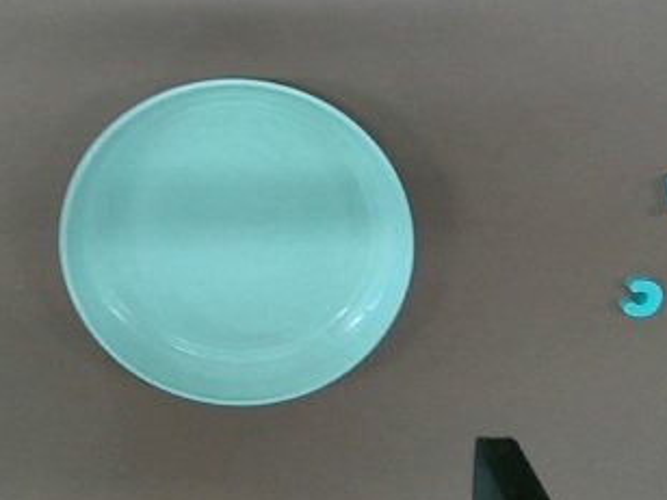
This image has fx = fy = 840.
<question>will need to grip the green plate, how wide is it
Round it.</question>
<answer>0.20 m.</answer>
<question>what is distance of the green plate to the camera
Round it.</question>
<answer>0.49 m.</answer>
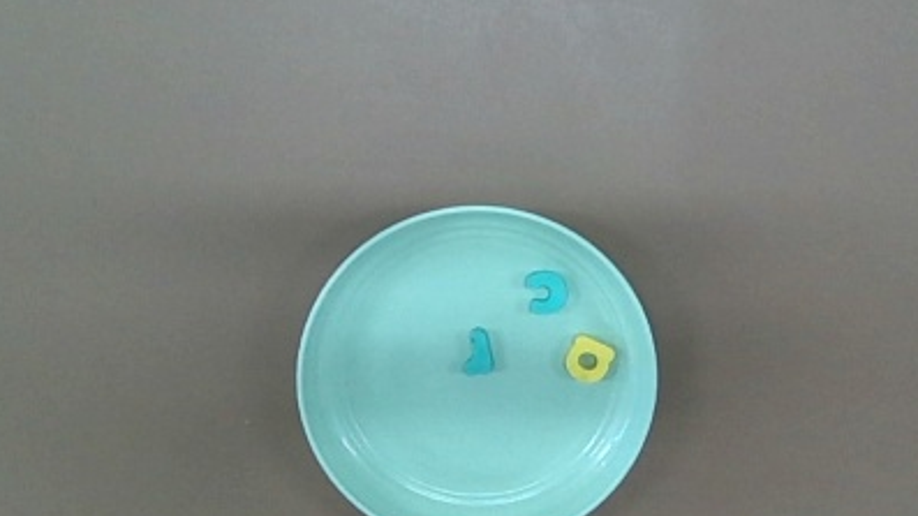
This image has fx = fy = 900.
<question>what is distance of the green plate to the camera
Round it.</question>
<answer>0.52 m.</answer>
